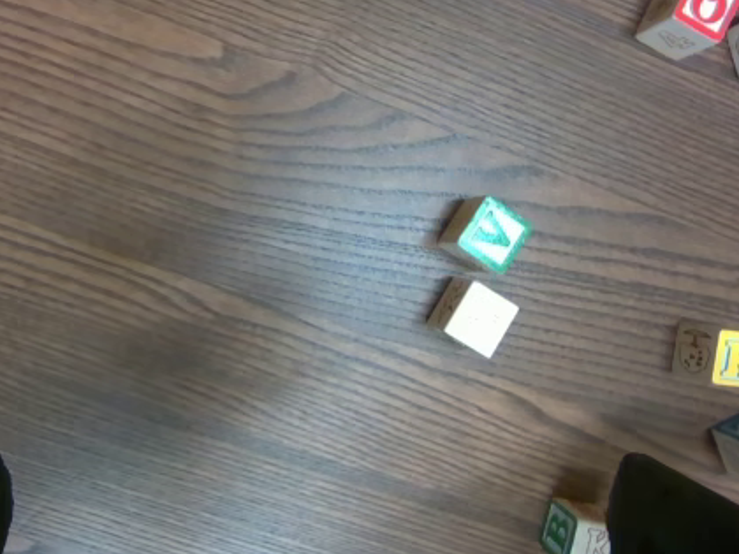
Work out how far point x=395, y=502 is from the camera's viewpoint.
About 0.326 meters.
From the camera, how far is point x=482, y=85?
About 0.323 meters.
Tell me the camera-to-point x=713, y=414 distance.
About 0.365 meters.
